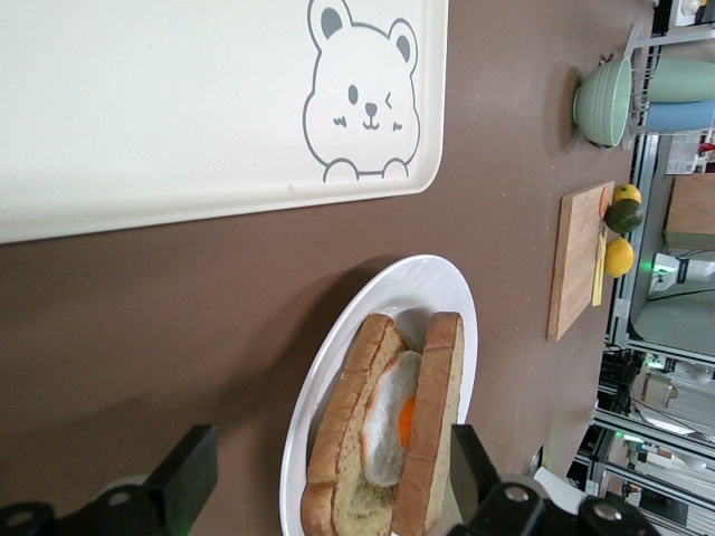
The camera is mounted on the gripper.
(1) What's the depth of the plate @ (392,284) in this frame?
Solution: around 0.274 meters
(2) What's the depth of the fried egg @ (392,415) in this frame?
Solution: around 0.279 meters
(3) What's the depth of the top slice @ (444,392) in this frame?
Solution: around 0.258 meters
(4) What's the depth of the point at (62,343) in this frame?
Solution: around 0.156 meters
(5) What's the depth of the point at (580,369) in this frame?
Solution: around 1.004 meters
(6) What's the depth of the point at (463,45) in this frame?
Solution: around 0.349 meters
